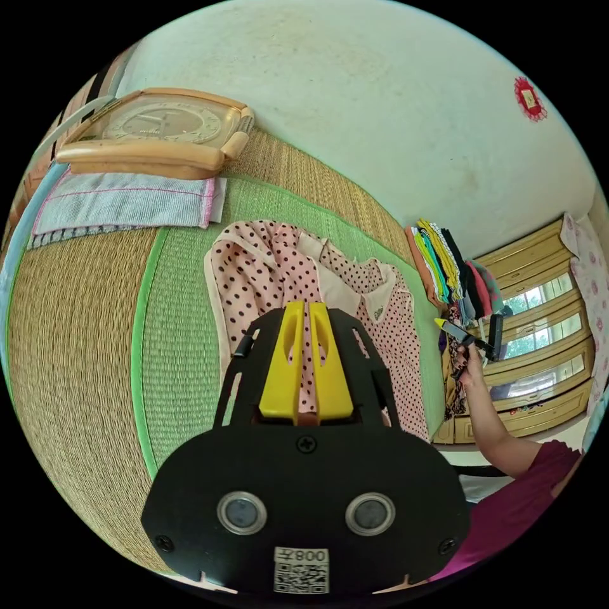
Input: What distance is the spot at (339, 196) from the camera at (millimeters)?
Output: 728 mm
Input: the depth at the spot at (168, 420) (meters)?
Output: 0.211 m
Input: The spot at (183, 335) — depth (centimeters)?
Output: 27.2 cm
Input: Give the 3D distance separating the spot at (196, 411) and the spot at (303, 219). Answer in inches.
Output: 23.0 in
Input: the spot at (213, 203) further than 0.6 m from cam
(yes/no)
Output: no
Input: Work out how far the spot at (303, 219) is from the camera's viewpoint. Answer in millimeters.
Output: 536 mm
